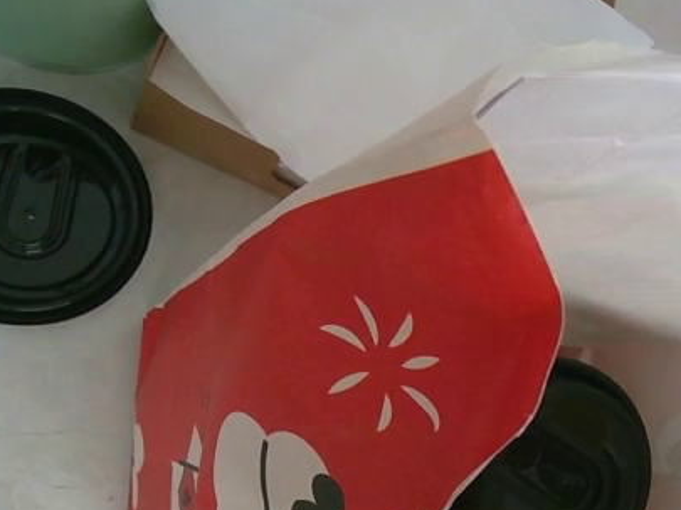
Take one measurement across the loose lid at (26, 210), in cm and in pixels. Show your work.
True size ~ 9.0 cm
Edge pixels: (26, 90), (26, 324)
Size in the image = 324 - 90 = 234 px
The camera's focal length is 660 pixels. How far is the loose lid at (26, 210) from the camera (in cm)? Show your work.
Depth = focal length * true size / size in the image = 660 * 9.0 / 234 = 25.4 cm
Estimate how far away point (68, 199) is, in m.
0.271
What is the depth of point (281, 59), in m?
0.292
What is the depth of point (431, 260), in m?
0.100
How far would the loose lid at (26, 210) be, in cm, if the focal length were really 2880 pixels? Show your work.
Depth = focal length * true size / size in the image = 2880 * 9.0 / 234 = 110.8 cm
